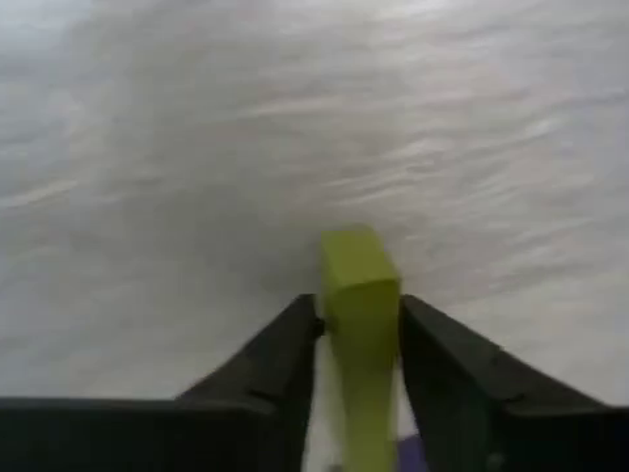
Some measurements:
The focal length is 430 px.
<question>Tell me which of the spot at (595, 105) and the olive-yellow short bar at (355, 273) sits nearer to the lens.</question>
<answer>The olive-yellow short bar at (355, 273).</answer>
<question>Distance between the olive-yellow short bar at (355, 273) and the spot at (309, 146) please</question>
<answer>3.3 cm.</answer>
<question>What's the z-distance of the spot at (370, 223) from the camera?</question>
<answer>11.8 cm.</answer>
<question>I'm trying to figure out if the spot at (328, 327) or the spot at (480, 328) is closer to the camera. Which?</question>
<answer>The spot at (328, 327).</answer>
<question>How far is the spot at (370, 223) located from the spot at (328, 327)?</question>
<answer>3.1 cm.</answer>
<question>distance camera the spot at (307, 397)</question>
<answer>8.7 cm.</answer>
